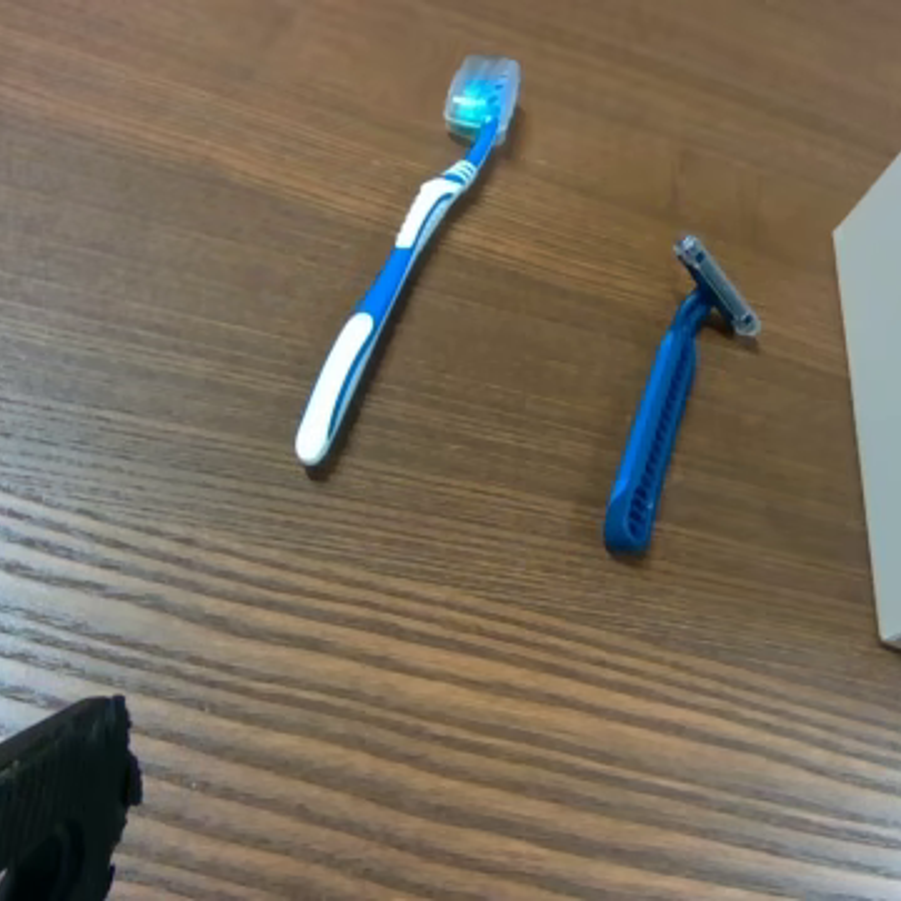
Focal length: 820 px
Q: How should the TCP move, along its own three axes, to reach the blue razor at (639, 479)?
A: right by 33 mm, down by 37 mm, forward by 134 mm
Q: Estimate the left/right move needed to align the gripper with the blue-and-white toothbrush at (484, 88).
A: left by 16 mm
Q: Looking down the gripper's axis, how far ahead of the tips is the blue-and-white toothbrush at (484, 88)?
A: 259 mm
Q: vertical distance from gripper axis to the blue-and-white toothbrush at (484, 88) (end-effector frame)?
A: up by 61 mm
